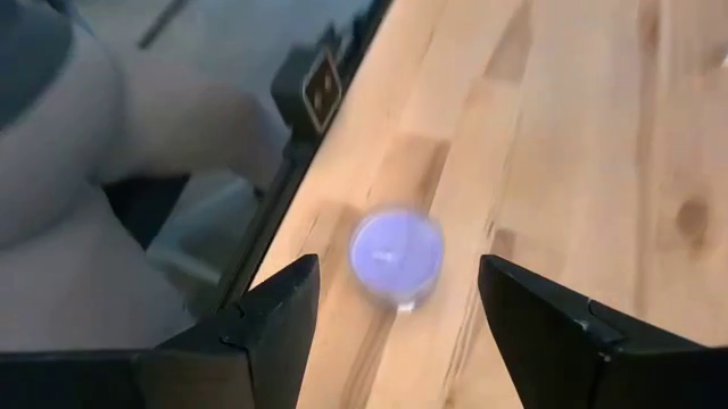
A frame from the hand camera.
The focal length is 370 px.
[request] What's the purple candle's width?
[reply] 0.052 m
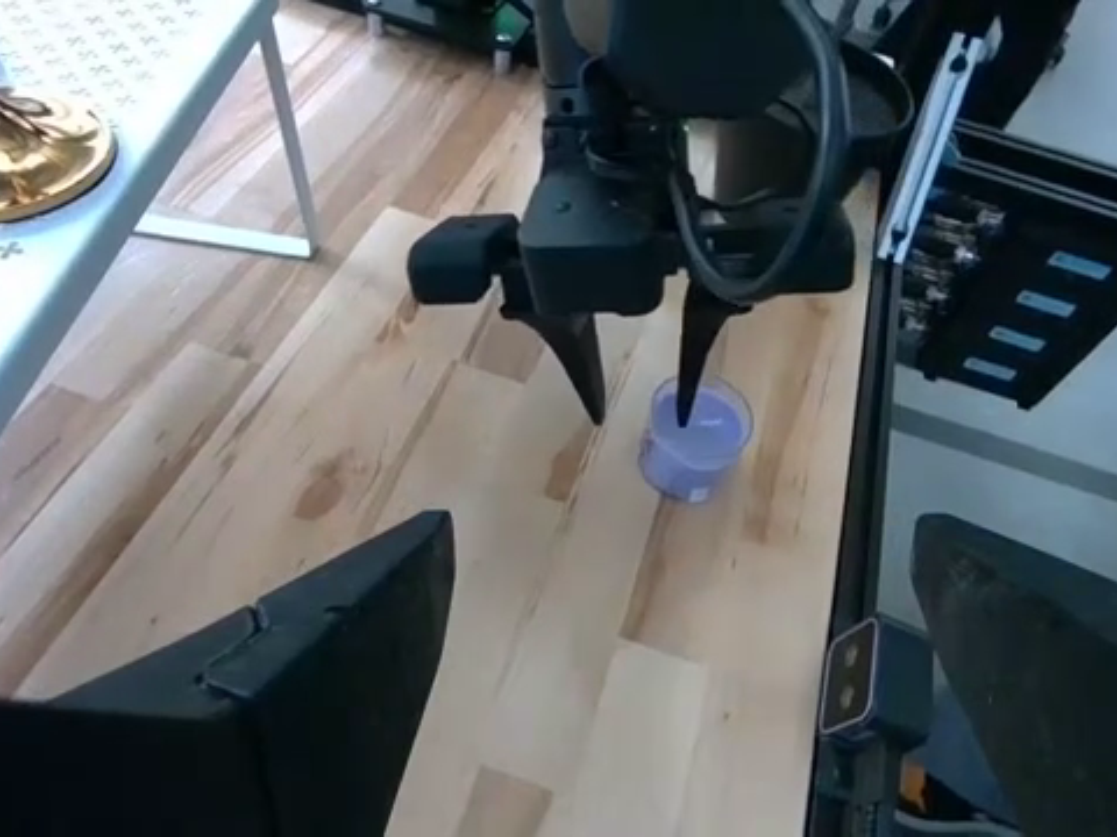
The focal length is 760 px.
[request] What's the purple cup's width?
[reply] 0.048 m
